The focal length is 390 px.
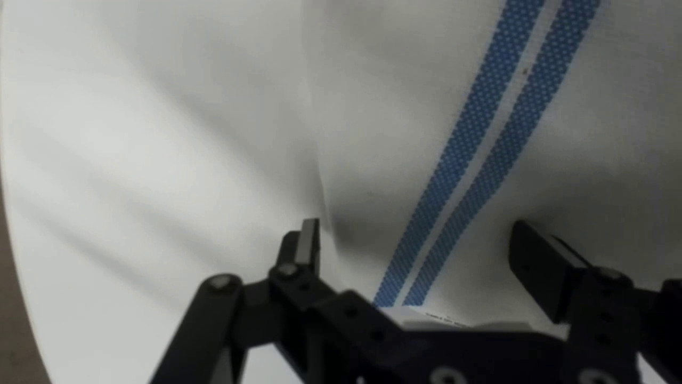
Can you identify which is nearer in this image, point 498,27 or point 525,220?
point 498,27

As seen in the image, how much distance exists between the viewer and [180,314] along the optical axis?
0.648 feet

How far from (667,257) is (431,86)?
11.5cm

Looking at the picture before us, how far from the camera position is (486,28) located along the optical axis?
130mm

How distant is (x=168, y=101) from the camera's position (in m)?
0.158

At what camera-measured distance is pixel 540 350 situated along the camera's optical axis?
9.0 cm

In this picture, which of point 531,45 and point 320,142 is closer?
point 531,45

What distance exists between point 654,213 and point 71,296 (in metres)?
0.257

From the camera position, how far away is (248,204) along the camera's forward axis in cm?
17.6

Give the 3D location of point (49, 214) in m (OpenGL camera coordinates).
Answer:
(-0.132, -0.009, -0.176)

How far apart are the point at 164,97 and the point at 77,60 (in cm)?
3.4

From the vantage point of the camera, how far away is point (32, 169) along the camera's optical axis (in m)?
0.167

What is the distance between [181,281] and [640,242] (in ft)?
0.656

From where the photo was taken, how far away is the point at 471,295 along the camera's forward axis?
179 mm

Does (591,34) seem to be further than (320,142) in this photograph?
No

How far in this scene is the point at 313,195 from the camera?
0.173 metres

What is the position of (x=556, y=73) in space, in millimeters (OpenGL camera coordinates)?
(72, 40, -131)

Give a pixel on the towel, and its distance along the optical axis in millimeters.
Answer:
(384, 134), 151 millimeters
